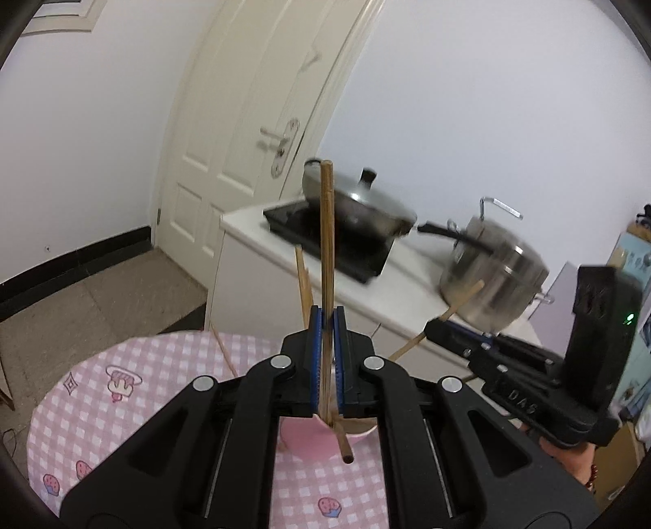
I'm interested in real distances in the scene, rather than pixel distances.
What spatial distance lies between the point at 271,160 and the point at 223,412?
1.028 m

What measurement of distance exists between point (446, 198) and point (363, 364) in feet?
2.755

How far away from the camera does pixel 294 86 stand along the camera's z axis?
84.5 cm

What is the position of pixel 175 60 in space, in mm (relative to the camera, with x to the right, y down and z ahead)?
(-846, -1066, 901)

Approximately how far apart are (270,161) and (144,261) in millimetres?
1057

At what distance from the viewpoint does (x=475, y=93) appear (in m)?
0.634

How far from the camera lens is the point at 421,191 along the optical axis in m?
0.810

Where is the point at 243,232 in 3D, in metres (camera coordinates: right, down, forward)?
(-0.177, -0.040, 0.510)

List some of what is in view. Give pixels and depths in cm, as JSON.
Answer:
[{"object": "pink round cup", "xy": [322, 442], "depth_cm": 19.2}, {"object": "pink-and-white checked cloth", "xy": [134, 391], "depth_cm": 20.1}]

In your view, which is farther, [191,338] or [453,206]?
[453,206]

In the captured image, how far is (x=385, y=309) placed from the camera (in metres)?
0.467

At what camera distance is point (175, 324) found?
1.048m

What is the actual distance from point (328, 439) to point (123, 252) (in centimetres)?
167.2

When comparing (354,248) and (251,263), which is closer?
(251,263)

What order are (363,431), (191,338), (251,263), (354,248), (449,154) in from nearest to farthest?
(363,431) < (191,338) < (251,263) < (354,248) < (449,154)

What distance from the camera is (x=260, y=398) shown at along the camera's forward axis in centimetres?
6.2

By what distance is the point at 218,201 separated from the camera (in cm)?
114.2

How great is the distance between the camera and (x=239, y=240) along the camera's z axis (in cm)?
51.1
